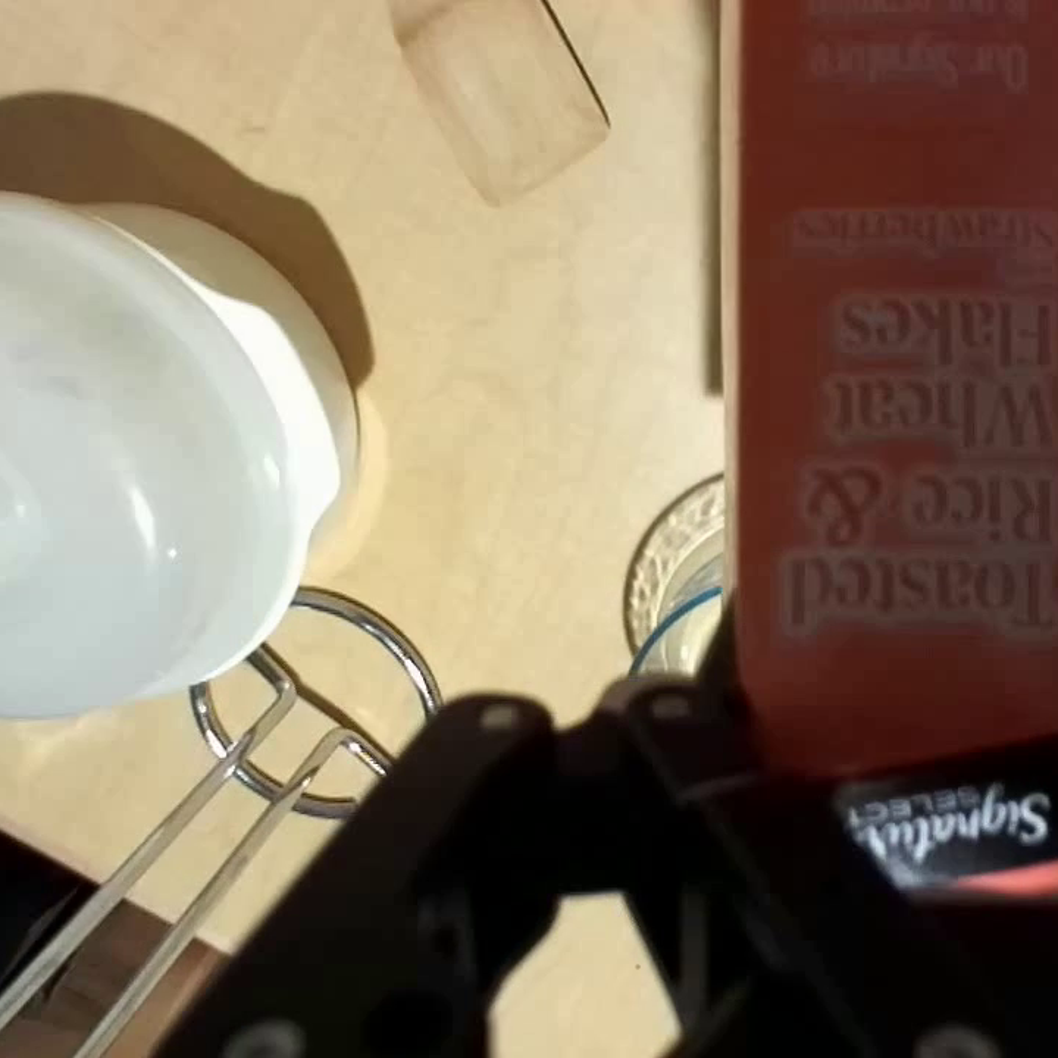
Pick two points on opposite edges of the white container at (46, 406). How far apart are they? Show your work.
True size ≈ 18.8 cm
Edge pixels: (47, 202), (47, 714)
Size in pixels = 714 − 202 = 512 px
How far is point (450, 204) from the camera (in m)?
0.45
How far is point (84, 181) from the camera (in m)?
0.47
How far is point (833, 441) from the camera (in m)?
0.13
